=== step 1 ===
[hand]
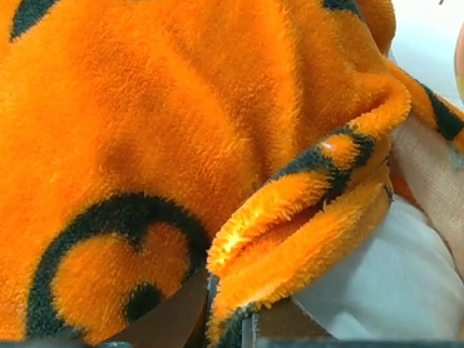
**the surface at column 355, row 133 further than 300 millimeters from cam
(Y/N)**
N

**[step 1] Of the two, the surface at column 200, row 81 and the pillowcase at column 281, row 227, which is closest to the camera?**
The pillowcase at column 281, row 227 is in front.

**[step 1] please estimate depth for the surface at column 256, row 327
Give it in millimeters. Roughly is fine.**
About 83 millimeters.

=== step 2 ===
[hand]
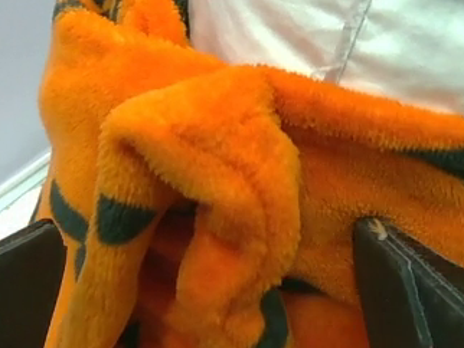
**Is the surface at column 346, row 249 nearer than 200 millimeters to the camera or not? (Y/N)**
Y

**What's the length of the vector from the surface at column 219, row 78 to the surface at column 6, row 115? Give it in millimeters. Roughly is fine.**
Just about 661 millimeters.

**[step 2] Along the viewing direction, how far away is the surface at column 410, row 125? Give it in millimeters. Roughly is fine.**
124 millimeters.

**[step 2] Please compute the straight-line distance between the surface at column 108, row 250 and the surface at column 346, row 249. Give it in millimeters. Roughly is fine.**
Estimated: 57 millimeters.

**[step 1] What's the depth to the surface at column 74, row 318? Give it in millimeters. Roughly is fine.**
That's 131 millimeters.

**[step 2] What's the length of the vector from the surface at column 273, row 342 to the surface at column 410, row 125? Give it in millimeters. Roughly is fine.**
Somewhere around 60 millimeters.

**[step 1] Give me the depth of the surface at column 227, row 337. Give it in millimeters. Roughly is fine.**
82 millimeters.

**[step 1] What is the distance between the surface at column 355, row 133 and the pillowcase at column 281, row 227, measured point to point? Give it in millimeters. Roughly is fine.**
Looks like 38 millimeters.

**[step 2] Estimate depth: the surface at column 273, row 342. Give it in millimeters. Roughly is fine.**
I'd estimate 135 millimeters.

